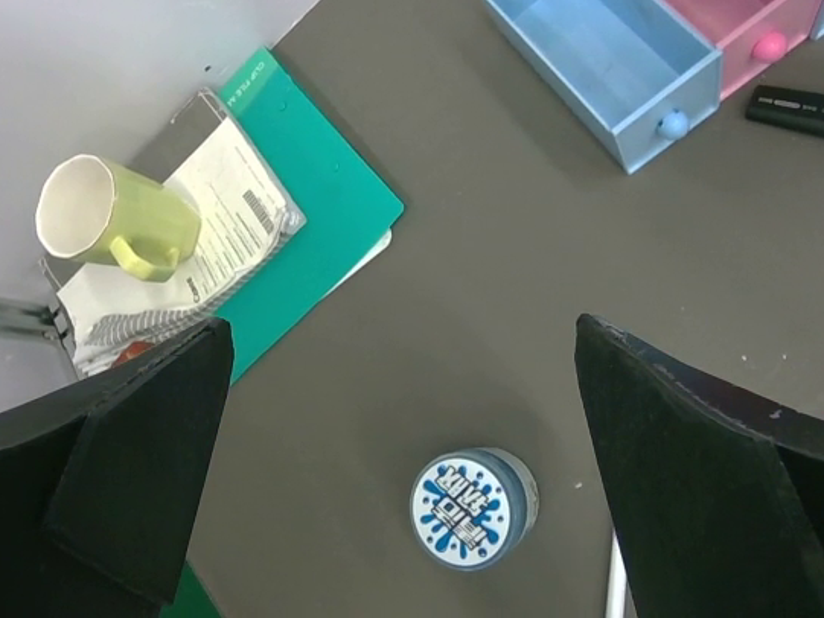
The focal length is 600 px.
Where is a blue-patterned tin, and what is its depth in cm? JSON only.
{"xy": [475, 509], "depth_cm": 33.7}
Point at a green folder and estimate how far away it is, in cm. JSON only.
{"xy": [329, 192], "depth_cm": 50.7}
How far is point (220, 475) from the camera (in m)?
0.492
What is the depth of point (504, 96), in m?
0.472
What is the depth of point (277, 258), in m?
0.517
